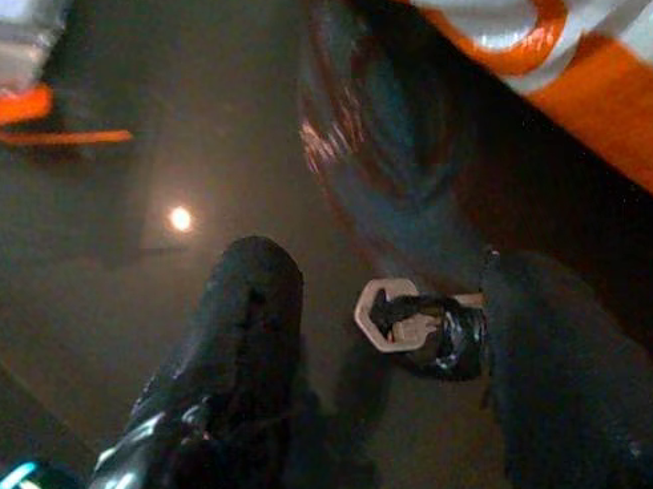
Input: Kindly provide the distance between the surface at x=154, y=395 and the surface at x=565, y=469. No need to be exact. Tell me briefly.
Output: Around 2 inches.
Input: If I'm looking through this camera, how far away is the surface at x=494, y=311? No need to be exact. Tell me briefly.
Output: Approximately 3 inches.
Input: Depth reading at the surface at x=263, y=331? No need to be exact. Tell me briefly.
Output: 3 inches or so.
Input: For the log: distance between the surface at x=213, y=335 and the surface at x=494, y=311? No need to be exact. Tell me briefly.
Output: They're about 2 inches apart.
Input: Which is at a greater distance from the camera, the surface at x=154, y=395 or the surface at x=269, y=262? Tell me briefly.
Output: the surface at x=269, y=262
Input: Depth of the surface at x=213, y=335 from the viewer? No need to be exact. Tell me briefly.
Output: I'd estimate 3 inches.
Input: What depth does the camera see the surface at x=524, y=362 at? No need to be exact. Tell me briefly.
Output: Roughly 3 inches.
